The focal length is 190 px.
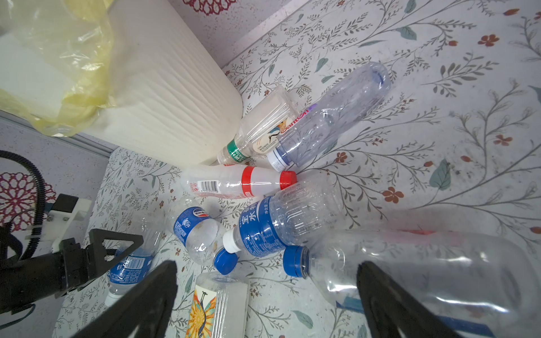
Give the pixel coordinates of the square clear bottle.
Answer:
(263, 120)

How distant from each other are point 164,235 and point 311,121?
14.71 inches

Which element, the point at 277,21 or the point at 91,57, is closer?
the point at 91,57

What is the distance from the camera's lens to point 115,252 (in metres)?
0.322

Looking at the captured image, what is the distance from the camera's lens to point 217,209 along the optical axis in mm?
350

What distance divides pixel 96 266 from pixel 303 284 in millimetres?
300

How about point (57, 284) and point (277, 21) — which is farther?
point (277, 21)

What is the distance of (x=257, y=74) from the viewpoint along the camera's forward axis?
43.8cm

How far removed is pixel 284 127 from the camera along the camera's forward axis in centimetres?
28.3

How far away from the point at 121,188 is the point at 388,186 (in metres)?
0.713

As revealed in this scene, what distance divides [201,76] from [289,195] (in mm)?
239

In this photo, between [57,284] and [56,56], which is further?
[57,284]

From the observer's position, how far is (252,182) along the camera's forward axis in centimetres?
27.8

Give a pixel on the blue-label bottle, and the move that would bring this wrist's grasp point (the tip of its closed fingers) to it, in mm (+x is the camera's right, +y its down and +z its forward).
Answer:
(288, 222), offset (23, 11, 117)

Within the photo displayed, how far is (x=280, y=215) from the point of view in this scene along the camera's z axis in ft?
0.702

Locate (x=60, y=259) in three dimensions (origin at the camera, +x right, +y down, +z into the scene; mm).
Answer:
(-306, 130, 276)

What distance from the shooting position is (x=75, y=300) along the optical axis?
1.611 ft

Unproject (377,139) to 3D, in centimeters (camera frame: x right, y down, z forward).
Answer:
(14.3, -3.1, 24.9)

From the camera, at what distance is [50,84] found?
0.644 feet
